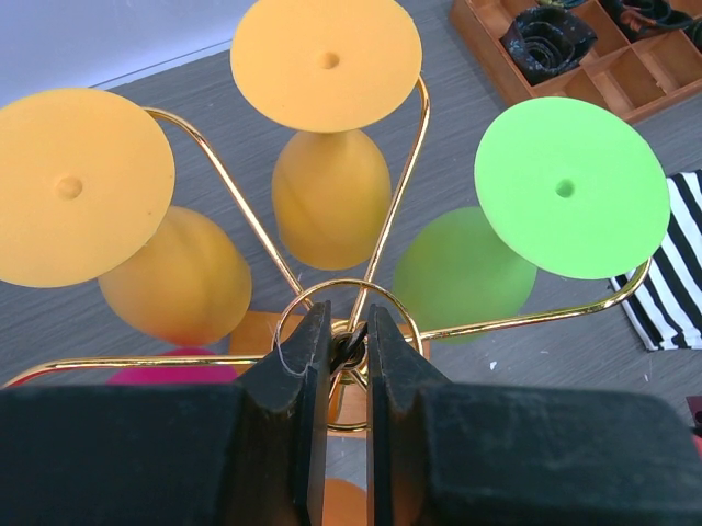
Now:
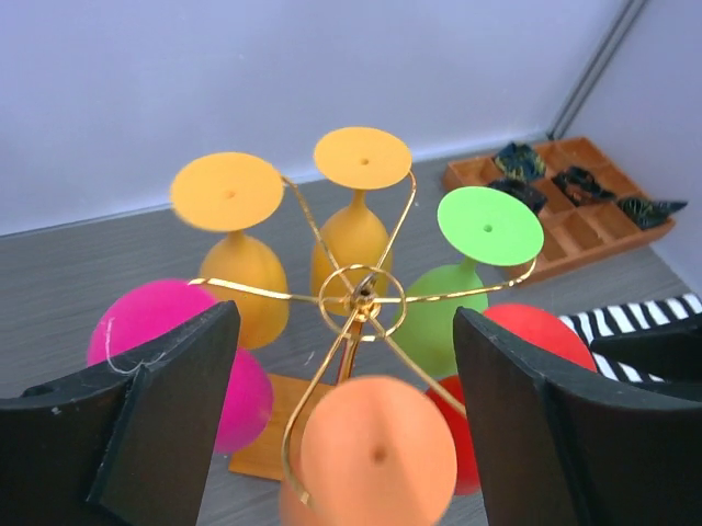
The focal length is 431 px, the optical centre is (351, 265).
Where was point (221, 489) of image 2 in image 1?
hidden
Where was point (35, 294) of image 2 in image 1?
out of view
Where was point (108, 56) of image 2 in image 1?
out of view
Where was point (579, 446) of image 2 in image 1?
on the gripper
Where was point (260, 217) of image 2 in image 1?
[135, 229]
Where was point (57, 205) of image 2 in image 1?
out of view
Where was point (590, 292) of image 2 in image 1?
hidden
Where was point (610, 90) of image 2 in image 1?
out of view
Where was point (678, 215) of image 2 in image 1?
out of view
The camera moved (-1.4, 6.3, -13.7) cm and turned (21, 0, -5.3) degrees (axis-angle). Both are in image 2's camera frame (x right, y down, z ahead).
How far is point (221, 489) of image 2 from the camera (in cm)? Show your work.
Match in image 1: hidden, so can't triangulate
Depth by eye ~ 48.3 cm
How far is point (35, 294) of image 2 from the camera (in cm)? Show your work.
Match in image 1: out of view, so can't triangulate
Depth by eye ~ 59.2 cm
